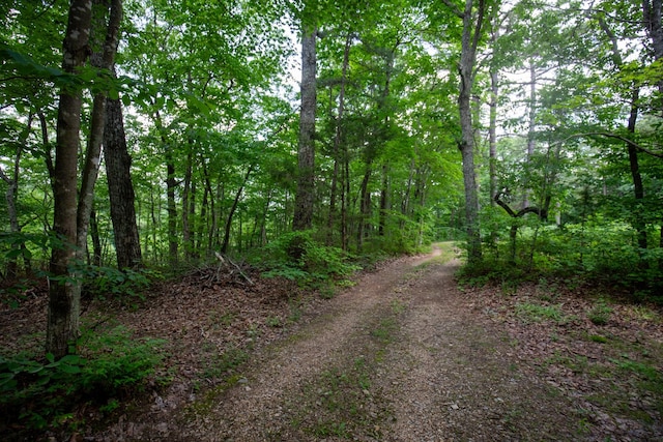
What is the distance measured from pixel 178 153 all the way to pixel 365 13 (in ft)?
26.0

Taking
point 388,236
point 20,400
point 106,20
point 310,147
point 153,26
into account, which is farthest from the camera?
point 388,236

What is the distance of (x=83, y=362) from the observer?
8.54 feet

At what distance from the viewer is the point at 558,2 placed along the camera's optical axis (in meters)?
10.9

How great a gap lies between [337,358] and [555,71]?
20.0m

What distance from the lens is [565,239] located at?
24.6 feet

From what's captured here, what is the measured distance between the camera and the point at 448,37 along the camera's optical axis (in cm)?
1148

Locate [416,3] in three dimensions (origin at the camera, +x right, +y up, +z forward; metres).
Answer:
(3.36, 8.54, 10.28)

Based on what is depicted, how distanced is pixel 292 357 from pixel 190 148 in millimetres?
8071

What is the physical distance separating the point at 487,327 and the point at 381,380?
3035 mm

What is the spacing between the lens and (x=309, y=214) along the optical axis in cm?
941

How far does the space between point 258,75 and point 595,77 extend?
11.8m

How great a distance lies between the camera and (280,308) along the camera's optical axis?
6277 mm

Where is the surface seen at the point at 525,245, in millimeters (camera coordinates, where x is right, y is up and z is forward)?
(5962, -763, 8039)

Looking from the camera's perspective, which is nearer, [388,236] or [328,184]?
[328,184]

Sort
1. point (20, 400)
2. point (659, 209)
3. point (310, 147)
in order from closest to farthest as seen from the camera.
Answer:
point (20, 400) < point (659, 209) < point (310, 147)

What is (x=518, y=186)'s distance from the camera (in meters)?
8.70

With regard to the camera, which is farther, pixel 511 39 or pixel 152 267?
pixel 511 39

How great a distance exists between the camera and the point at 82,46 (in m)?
2.81

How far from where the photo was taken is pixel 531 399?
128 inches

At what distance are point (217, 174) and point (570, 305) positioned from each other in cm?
1128

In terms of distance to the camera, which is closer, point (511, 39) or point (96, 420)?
point (96, 420)

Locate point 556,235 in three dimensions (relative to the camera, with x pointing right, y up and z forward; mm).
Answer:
(6661, -429, 7742)
